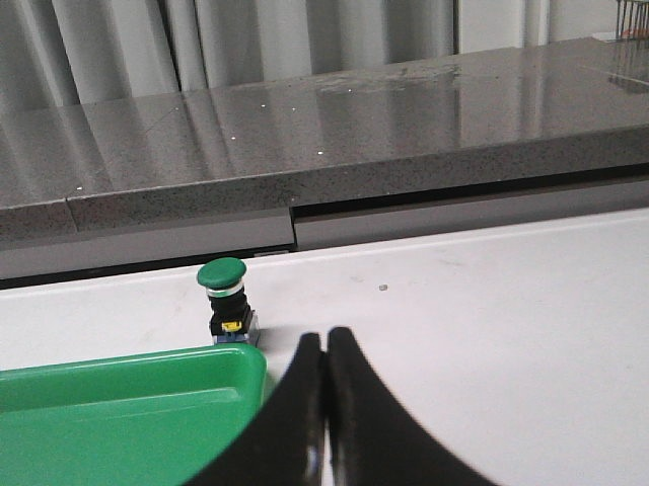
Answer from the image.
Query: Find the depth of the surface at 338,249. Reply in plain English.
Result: Depth: 556 millimetres.
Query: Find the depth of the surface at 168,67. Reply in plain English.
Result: Depth: 1052 millimetres.
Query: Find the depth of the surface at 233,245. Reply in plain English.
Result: Depth: 556 millimetres.
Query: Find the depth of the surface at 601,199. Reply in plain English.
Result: Depth: 550 millimetres.
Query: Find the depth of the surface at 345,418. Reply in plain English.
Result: Depth: 78 millimetres.
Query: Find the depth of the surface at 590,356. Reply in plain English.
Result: Depth: 366 millimetres.
